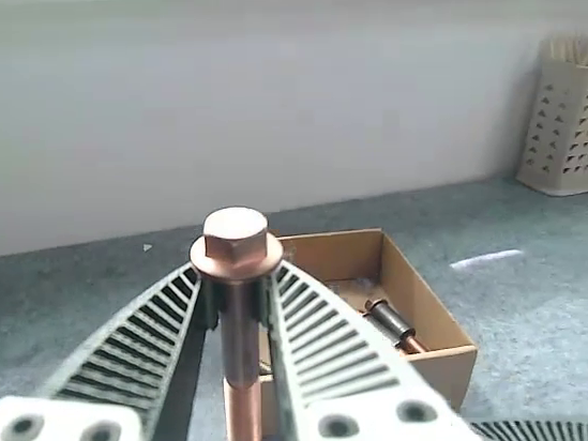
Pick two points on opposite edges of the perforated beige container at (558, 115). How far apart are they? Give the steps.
Physical size ~ 16.6 cm
Opposite edges: (552, 59), (552, 195)
Apparent size = 195 - 59 = 136 px
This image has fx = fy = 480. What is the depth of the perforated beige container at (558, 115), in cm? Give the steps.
Depth = focal length * physical size / apparent size = 480 * 16.6 / 136 = 58.6 cm
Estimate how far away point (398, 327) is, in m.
0.37
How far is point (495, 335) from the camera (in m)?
0.39
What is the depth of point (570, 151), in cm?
57.7
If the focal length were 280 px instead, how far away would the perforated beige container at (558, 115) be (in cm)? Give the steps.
Depth = focal length * physical size / apparent size = 280 * 16.6 / 136 = 34.2 cm
